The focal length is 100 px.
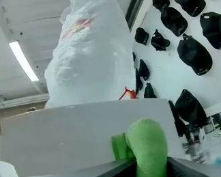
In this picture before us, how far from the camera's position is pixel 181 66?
1.881ft

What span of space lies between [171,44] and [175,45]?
49mm

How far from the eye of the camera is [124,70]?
256 mm

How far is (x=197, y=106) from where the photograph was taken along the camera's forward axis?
15.61 inches

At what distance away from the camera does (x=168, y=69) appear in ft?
2.331

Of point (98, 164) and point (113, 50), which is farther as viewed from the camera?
point (113, 50)

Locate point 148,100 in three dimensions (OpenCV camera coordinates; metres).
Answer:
(0.062, 0.018, 0.163)

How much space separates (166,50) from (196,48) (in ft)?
1.046

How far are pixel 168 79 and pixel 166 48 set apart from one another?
0.247m

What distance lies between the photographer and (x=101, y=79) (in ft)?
0.766

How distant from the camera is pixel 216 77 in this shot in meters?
0.325

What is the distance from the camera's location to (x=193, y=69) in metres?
0.440

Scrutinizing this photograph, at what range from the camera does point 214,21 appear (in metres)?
0.280

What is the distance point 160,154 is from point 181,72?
66.8 centimetres

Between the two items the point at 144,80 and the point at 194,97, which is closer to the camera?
the point at 194,97

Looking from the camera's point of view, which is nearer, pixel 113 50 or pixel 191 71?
pixel 113 50

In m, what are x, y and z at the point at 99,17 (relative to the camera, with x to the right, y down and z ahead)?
(-0.043, -0.206, 0.297)
